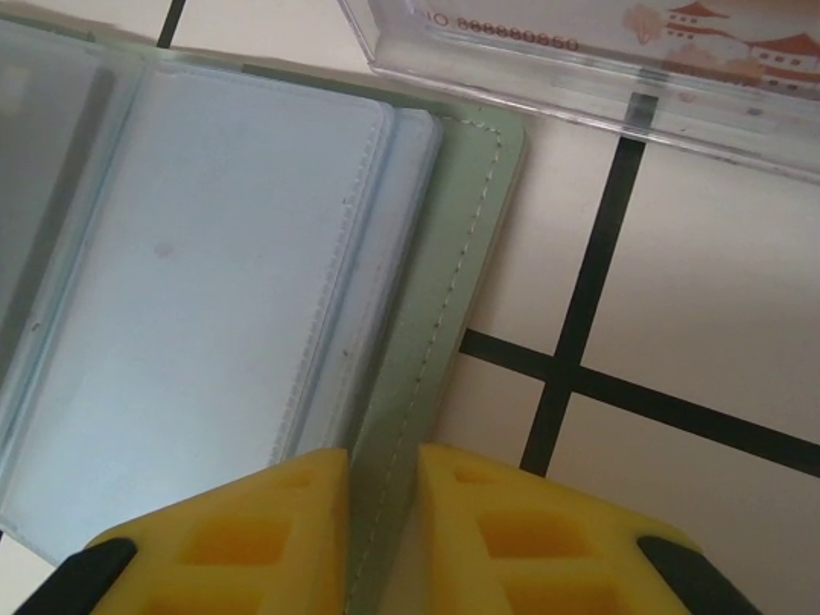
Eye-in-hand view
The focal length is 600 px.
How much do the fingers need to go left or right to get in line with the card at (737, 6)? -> Right by 40 mm.
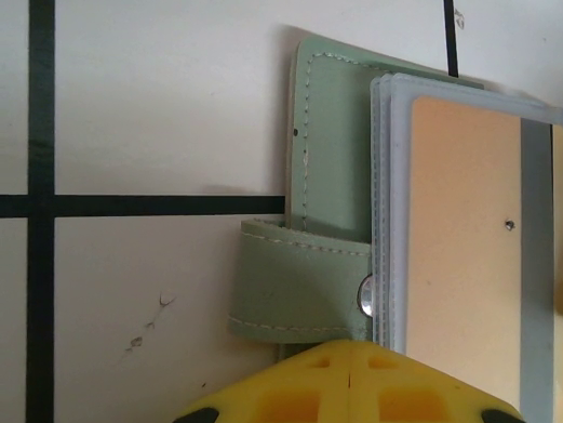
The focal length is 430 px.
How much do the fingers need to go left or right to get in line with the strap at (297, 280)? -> Left by 10 mm.
